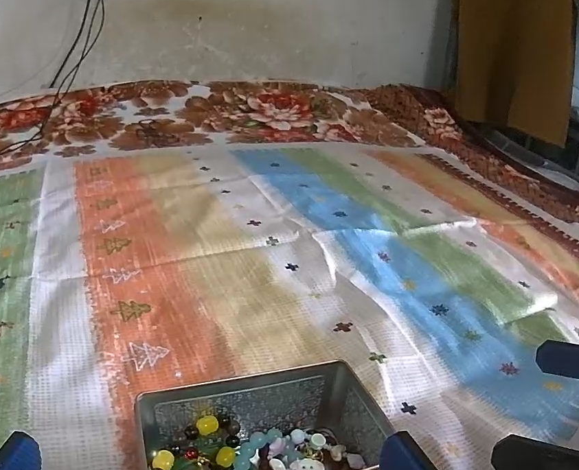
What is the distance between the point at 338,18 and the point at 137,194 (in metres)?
1.003

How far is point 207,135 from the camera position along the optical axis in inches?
38.44

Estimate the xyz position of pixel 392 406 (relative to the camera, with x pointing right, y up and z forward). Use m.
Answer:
(0.089, -0.136, 0.320)

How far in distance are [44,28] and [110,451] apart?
43.84 inches

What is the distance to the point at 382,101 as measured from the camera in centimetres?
132.1

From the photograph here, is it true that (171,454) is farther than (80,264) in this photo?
No

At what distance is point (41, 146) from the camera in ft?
2.696

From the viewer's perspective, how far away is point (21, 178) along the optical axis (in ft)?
2.209

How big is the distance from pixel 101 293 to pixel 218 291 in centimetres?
12.7

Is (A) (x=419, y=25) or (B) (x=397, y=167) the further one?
(A) (x=419, y=25)

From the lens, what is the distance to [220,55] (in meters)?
1.179

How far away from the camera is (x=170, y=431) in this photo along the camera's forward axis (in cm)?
23.8

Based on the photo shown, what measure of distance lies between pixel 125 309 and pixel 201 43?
985mm

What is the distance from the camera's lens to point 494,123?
127.4 centimetres

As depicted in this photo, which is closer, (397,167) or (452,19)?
(397,167)

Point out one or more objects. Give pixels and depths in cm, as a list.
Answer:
- floral blanket (202,115): 105.8 cm
- striped cloth (270,251): 52.9 cm

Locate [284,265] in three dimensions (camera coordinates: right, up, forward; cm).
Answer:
(-0.7, -3.7, 50.6)

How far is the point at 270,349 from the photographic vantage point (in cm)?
37.5
